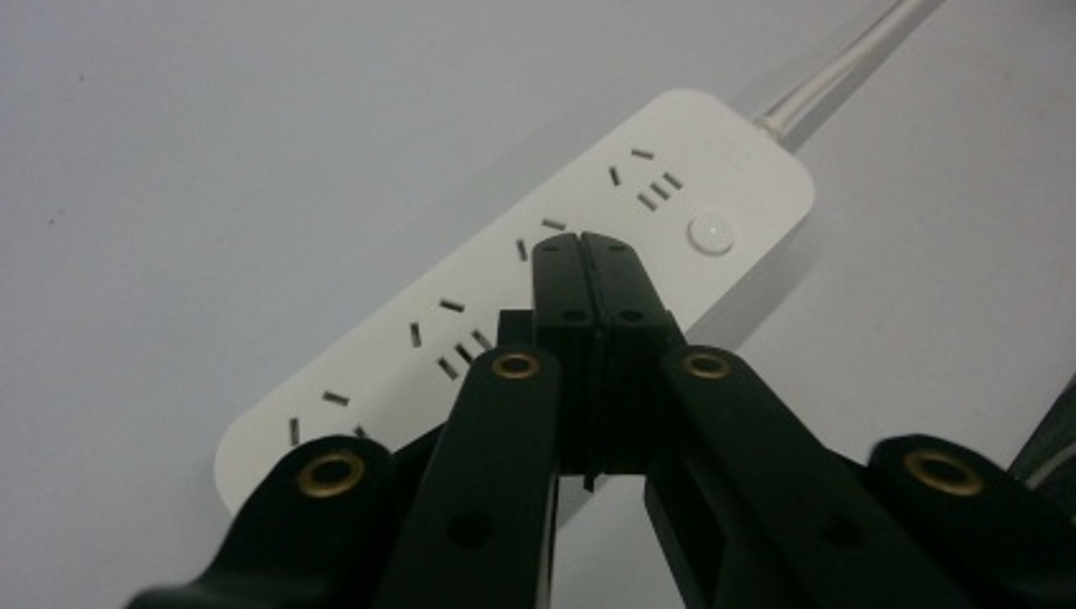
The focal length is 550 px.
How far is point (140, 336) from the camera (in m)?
0.190
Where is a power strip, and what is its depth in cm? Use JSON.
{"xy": [686, 186], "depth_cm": 18.5}
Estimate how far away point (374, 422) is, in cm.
15.1
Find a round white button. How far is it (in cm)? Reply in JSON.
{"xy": [711, 234], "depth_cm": 17.6}
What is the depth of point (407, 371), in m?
0.156
